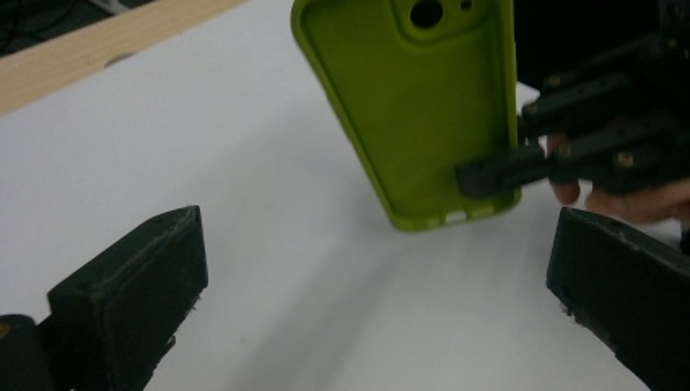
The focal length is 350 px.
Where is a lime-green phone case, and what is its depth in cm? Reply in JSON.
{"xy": [410, 59], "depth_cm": 14.6}
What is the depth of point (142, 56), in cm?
31.6
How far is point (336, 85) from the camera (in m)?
0.152
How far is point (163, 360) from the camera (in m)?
0.182
